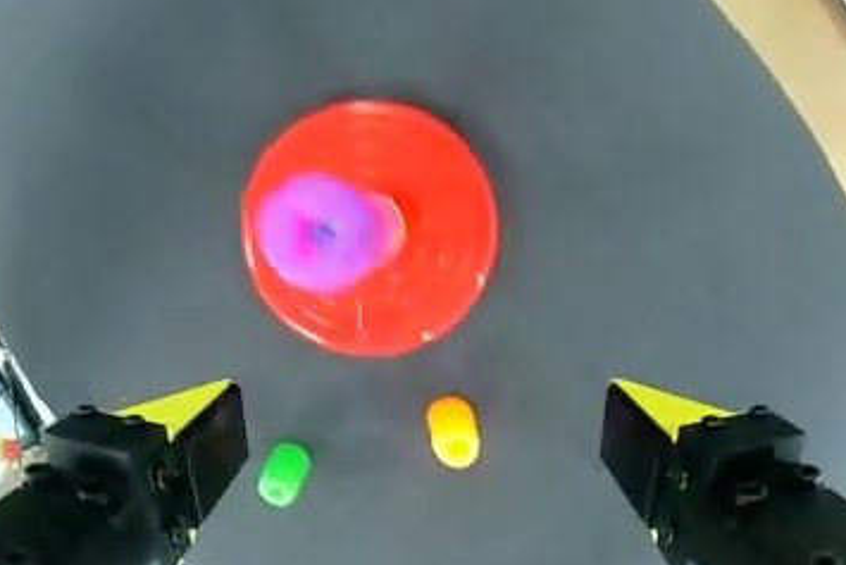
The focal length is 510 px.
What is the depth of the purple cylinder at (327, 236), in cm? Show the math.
Actual size ≈ 3.8 cm
Edge pixels: (260, 206), (382, 261)
Size in pixels = √((382 - 260)² + (261 - 206)²) = 134 px
Distance from the camera = focal length · actual size / size in pixels = 510 · 3.8 / 134 = 14.5 cm
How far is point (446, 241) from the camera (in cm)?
32.5
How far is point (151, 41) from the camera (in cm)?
33.5
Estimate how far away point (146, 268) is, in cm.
33.2
